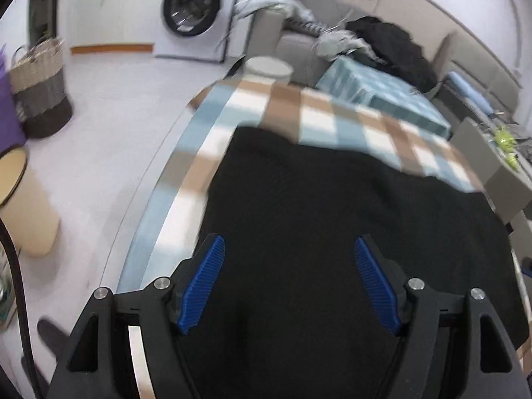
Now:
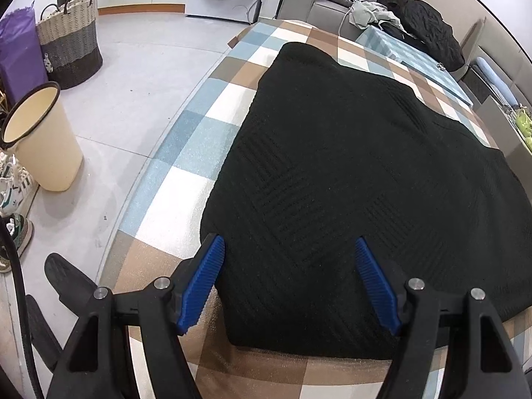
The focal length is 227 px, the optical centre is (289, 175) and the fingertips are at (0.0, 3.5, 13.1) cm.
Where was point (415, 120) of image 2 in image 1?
[386, 197]
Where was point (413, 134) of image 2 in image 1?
[383, 221]
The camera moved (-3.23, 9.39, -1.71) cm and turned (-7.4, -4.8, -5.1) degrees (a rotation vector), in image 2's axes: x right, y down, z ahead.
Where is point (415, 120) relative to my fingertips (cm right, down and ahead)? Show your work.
In image 1: (386, 197)
Lens distortion: too large to triangulate
Estimated depth ≈ 27.9 cm
Right of the camera ≈ 17.8 cm
Down from the camera ≈ -7.8 cm
Offset = (right, down, depth) − fingertips = (17.8, -7.8, 27.9) − (0.0, 3.5, 13.1) = (17.8, -11.3, 14.8) cm
Would the fingertips close on that exact spot? no
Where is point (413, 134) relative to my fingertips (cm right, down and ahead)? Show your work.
In image 1: (383, 221)
Lens distortion: too large to triangulate
Estimated depth ≈ 25.6 cm
Right of the camera ≈ 15.8 cm
Down from the camera ≈ -5.1 cm
Offset = (right, down, depth) − fingertips = (15.8, -5.1, 25.6) − (0.0, 3.5, 13.1) = (15.8, -8.6, 12.5) cm
Would the fingertips close on that exact spot? no
